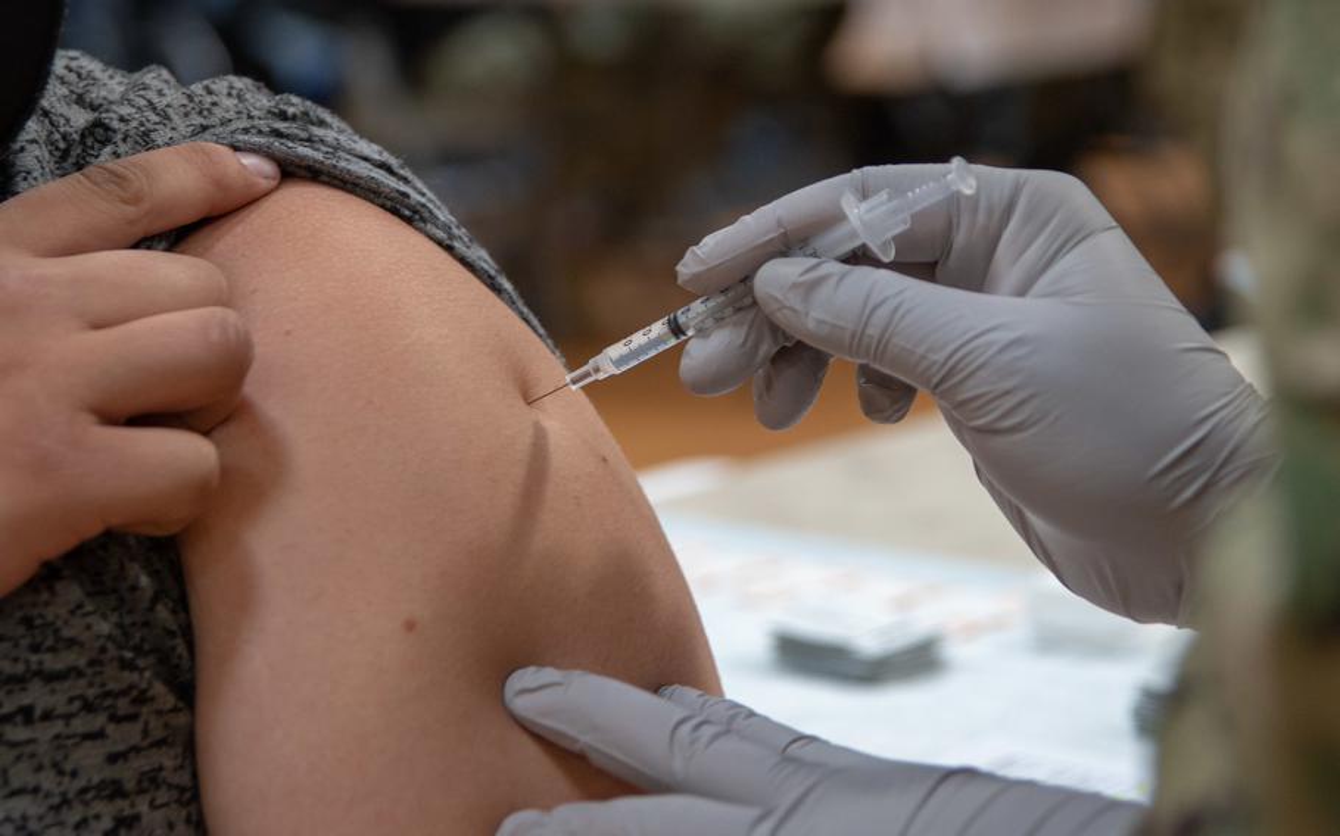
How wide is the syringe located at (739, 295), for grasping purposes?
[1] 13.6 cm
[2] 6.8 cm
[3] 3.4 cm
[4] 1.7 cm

[4]

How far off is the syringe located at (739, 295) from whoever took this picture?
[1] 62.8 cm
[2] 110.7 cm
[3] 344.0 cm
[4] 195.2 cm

[1]

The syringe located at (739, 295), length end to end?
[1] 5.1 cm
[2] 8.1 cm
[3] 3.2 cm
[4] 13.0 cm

[4]

